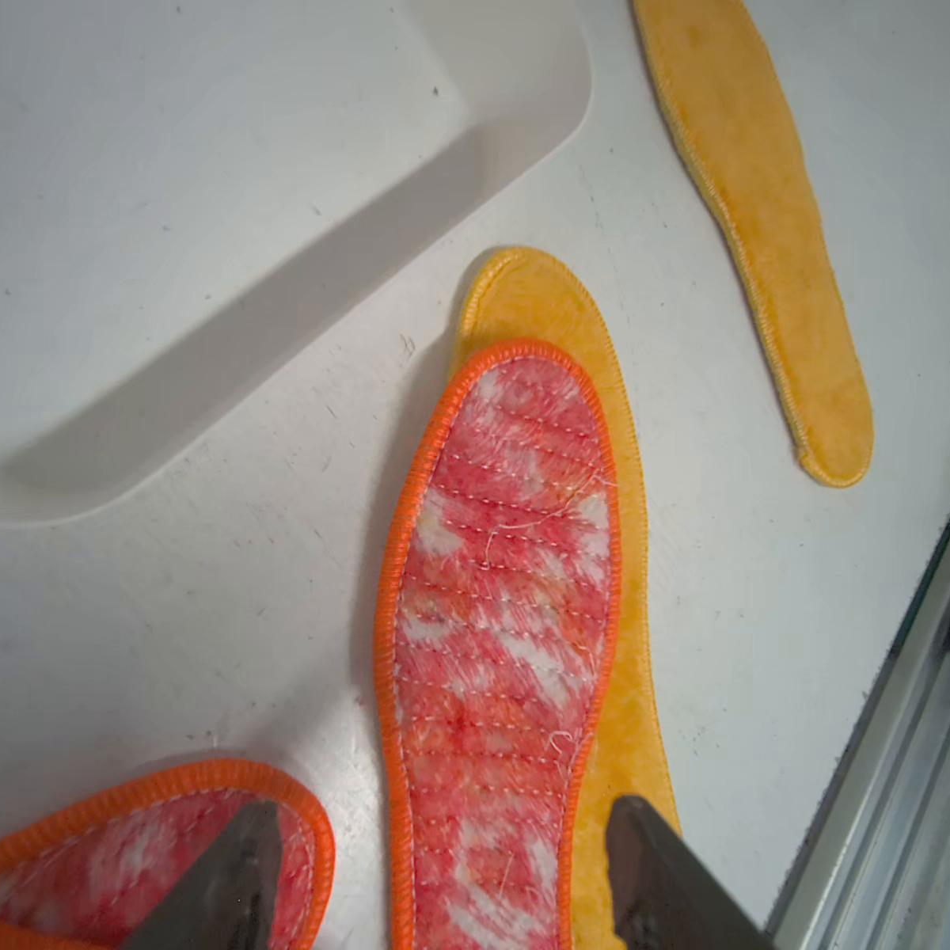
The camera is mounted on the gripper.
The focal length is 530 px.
From the wrist camera view, how far is the mottled insole located at x=501, y=617 from the fingertips? In cm, please.
~7.1 centimeters
